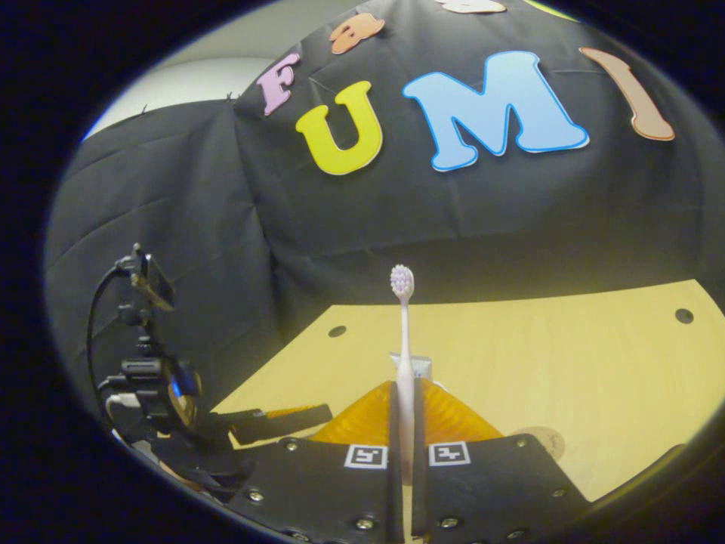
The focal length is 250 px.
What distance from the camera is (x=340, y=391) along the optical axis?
1.387 ft

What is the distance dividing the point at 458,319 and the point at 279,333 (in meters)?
0.787

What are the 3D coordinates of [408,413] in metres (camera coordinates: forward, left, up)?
(0.105, -0.021, -0.085)

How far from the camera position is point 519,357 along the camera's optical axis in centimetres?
31.0

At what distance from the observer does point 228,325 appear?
82.1cm

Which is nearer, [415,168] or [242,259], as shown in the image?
[415,168]

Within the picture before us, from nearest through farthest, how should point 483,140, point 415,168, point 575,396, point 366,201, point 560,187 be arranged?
point 575,396, point 560,187, point 483,140, point 415,168, point 366,201

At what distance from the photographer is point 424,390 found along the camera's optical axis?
117 millimetres

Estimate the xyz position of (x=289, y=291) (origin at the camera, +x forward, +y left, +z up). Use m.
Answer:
(1.027, 0.323, -0.093)

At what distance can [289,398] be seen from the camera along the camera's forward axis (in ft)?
1.481

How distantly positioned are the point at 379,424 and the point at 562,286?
54.8 centimetres

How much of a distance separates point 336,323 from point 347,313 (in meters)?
0.054

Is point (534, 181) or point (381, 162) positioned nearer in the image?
point (534, 181)

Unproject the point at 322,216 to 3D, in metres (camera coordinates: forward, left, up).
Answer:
(0.755, 0.134, 0.201)

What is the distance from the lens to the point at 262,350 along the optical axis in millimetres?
916

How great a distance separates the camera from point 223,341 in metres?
0.794

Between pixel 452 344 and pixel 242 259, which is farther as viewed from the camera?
pixel 242 259

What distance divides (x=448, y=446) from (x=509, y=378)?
1.007ft

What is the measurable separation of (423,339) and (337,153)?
23.39 inches

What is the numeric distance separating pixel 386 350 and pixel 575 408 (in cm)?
39.7

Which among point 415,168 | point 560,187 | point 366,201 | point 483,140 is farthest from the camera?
point 366,201

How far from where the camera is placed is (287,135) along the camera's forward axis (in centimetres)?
68.1

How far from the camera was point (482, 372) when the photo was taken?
12.37 inches
